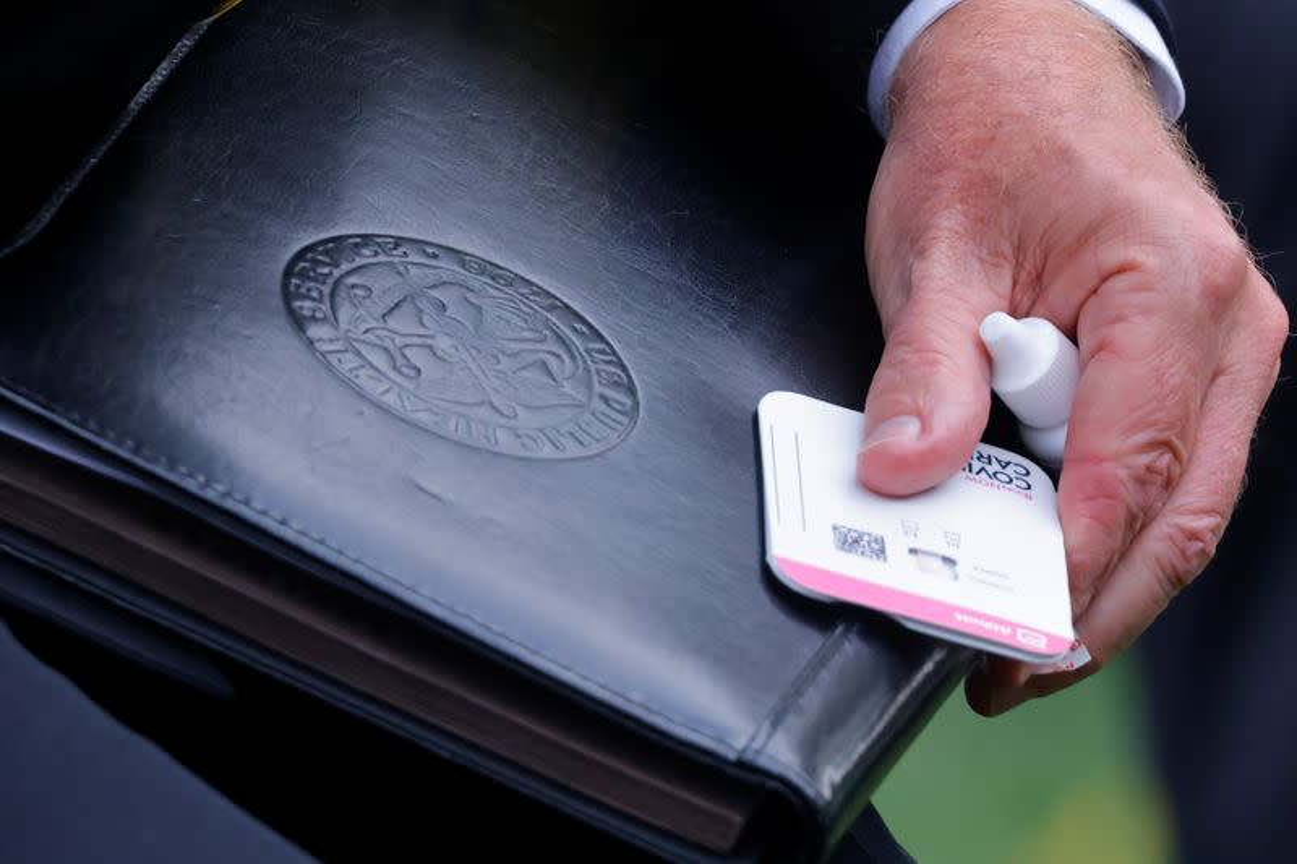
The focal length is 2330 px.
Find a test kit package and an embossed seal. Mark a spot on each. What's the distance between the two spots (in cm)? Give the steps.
Test kit package: at (916, 538), depth ≈ 42.2 cm
Embossed seal: at (459, 346), depth ≈ 41.7 cm
Offset in the image plane ≈ 9.0 cm
Depth offset = 42.2 − 41.7 = 0.5 cm
Distance = √(offset in the image plane² + depth offset²) = √(9.0² + 0.5²) = 9.0 cm
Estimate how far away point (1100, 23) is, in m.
0.535
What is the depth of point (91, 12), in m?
0.411
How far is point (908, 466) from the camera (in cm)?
42.6
